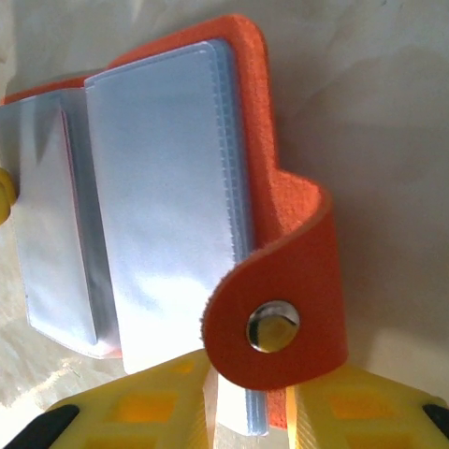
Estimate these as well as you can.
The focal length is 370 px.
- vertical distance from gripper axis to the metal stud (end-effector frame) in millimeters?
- Up: 30 millimetres.
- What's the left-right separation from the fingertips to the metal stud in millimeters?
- Right: 3 millimetres.
